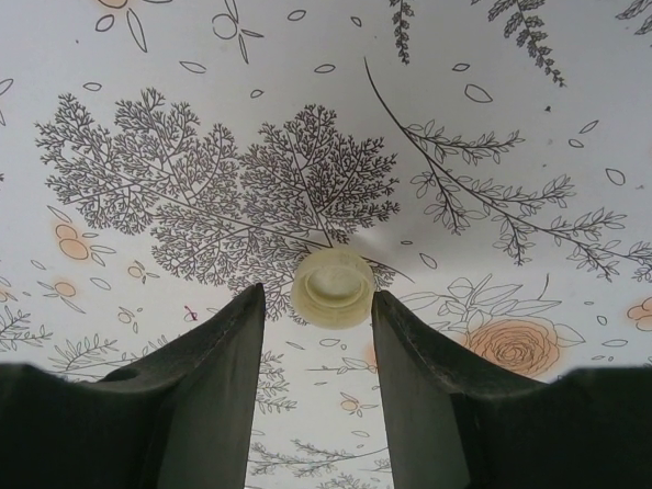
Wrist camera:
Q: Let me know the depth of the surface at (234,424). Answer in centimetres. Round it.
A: ~10 cm
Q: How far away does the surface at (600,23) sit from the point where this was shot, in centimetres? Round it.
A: ~11 cm
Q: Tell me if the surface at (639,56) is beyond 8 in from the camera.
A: no
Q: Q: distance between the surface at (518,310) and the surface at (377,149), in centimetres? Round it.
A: ~9 cm
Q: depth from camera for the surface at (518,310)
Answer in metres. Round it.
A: ~0.16 m
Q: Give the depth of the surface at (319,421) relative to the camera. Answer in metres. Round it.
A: ~0.22 m
